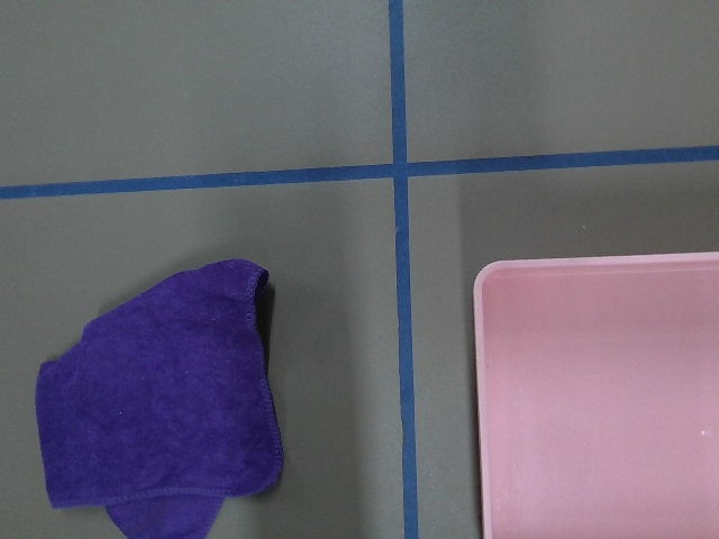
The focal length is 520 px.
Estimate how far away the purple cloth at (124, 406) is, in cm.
41.2
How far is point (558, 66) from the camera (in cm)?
36.5
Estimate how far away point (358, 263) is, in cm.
38.3
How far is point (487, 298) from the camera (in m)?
0.368
